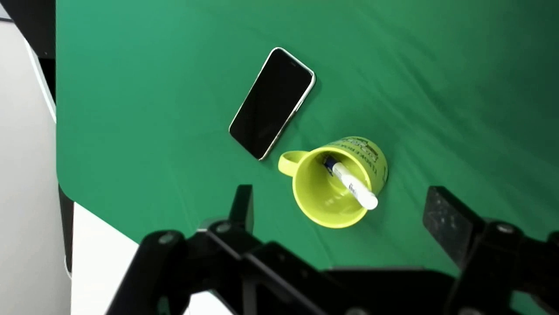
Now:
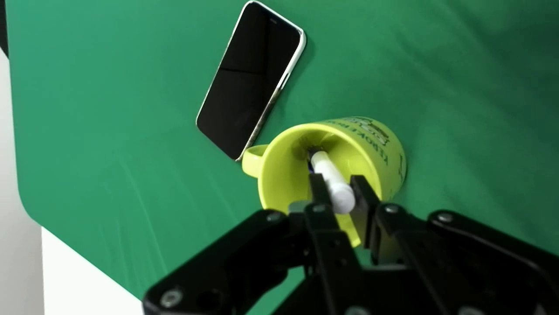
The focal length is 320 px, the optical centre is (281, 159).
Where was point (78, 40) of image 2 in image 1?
[127, 57]
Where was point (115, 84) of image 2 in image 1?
[160, 95]
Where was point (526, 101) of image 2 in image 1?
[452, 133]
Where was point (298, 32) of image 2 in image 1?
[311, 74]
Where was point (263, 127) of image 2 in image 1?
[281, 137]
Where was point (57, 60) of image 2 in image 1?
[106, 70]
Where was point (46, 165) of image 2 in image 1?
[88, 154]
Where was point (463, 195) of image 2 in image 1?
[414, 189]
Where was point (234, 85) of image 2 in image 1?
[261, 106]
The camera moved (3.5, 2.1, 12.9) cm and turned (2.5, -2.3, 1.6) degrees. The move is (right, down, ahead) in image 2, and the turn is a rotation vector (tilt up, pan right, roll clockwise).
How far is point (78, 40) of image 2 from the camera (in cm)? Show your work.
Match in image 1: (127, 57)
Lens distortion: small
Corrected for the turn = (127, 57) rotated by (-2.5, 2.3, -1.6) degrees = (142, 78)
Disparity in x = 142 - 78 = 64 px
Pixels from centre = 142 - 281 = -139 px
Depth = (focal length × move right - pixels from centre × move ahead) / disparity = (320 × 3.5 - (-139) × 12.9) / 64 = (1120 - (-1793.1)) / 64 = 2913.1 / 64 = 45.5 cm
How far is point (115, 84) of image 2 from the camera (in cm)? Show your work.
Match in image 1: (160, 95)
Lens distortion: small
Corrected for the turn = (160, 95) rotated by (-2.5, 2.3, -1.6) degrees = (174, 113)
Disparity in x = 174 - 115 = 59 px
Pixels from centre = 174 - 281 = -107 px
Depth = (focal length × move right - pixels from centre × move ahead) / disparity = (320 × 3.5 - (-107) × 12.9) / 59 = (1120 - (-1380.3)) / 59 = 2500.3 / 59 = 42.4 cm
